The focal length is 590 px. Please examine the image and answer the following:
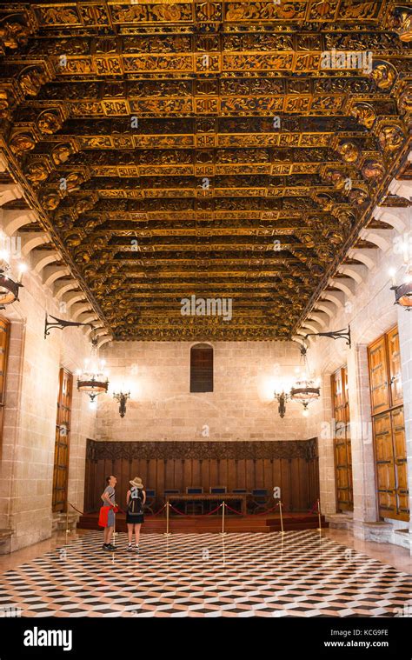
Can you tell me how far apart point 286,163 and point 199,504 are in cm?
1086

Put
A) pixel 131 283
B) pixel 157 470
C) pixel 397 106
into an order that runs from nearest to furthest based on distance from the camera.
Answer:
pixel 397 106
pixel 131 283
pixel 157 470

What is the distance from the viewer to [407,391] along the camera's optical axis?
9.17m

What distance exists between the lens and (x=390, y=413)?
36.8 feet

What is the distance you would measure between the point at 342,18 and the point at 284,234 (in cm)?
558

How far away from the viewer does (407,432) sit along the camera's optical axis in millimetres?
9133

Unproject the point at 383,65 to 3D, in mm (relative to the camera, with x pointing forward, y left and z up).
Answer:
(6691, -2027, 3013)

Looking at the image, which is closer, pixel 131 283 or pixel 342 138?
pixel 342 138

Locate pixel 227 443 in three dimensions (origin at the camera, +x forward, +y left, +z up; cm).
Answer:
(1811, -66, -351)

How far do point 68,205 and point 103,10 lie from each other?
14.5 feet

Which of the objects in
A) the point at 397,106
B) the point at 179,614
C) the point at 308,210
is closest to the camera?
the point at 179,614

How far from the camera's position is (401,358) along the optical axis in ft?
31.5

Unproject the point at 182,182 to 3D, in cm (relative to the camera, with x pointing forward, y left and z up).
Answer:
(994, 40, 250)

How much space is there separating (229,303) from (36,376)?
20.7 ft

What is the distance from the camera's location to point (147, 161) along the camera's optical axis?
9078 millimetres

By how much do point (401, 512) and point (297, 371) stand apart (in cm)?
565

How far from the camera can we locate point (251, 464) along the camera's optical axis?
17.9 metres

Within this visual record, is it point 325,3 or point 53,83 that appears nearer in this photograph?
point 325,3

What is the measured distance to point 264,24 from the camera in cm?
641

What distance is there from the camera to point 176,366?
1884 cm

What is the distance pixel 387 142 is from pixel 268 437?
39.5ft

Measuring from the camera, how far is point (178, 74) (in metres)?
7.12

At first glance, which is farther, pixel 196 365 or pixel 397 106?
pixel 196 365
